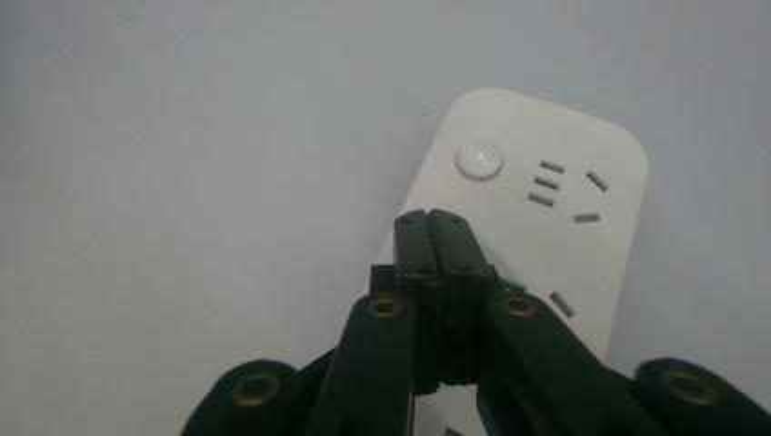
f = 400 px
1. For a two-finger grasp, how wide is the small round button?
approx. 0.014 meters
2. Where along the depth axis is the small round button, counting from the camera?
approx. 0.127 meters
